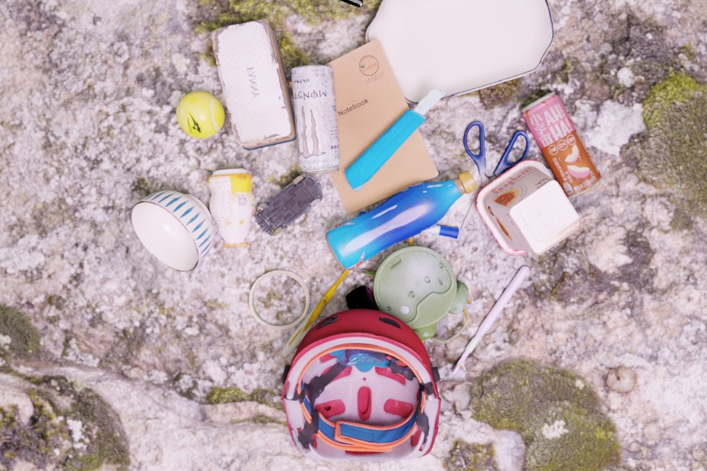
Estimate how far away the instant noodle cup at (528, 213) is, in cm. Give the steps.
Opposite edges: (502, 173), (553, 246)
Physical span ~ 12.3 cm
Apparent span = sqrt((553 - 502)**2 + (246 - 173)**2) = 89 px
Focal length ~ 730 px
Depth = focal length * physical span / apparent span = 730 * 12.3 / 89 = 100.9 cm
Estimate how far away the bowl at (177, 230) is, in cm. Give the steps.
Opposite edges: (132, 226), (214, 226)
Physical span ~ 11.2 cm
Apparent span = 214 - 132 = 82 px
Depth = focal length * physical span / apparent span = 730 * 11.2 / 82 = 99.7 cm
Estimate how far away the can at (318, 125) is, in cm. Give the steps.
Opposite edges: (310, 65), (319, 172)
Physical span ~ 14.9 cm
Apparent span = sqrt((319 - 310)**2 + (172 - 65)**2) = 107 px
Depth = focal length * physical span / apparent span = 730 * 14.9 / 107 = 101.7 cm
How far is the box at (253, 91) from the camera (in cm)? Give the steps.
Opposite edges: (241, 23), (269, 146)
Physical span ~ 17.6 cm
Apparent span = sqrt((269 - 241)**2 + (146 - 23)**2) = 126 px
Depth = focal length * physical span / apparent span = 730 * 17.6 / 126 = 102.0 cm
